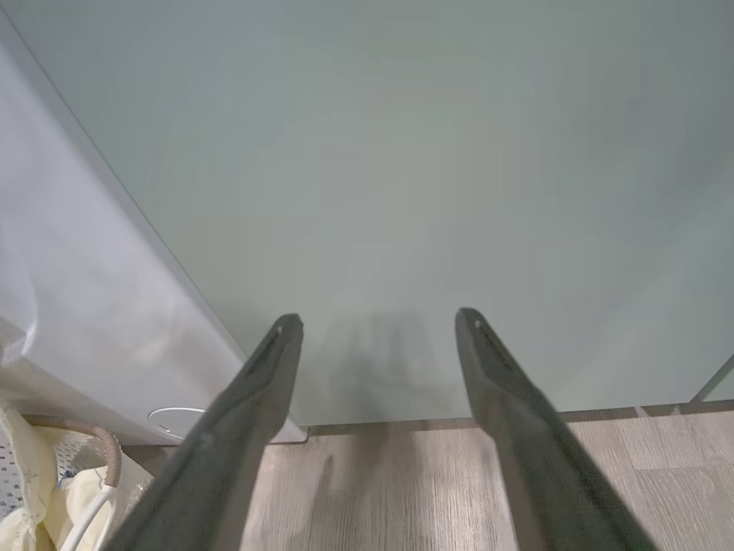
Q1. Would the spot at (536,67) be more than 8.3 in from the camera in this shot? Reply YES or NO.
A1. NO.

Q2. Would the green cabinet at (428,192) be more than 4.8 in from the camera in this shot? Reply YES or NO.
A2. YES.

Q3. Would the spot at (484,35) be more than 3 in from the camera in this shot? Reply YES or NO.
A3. YES.

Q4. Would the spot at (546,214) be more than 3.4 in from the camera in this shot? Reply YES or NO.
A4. YES.

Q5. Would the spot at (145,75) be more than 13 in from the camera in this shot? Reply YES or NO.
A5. NO.

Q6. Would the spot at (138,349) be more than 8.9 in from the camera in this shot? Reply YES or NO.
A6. YES.

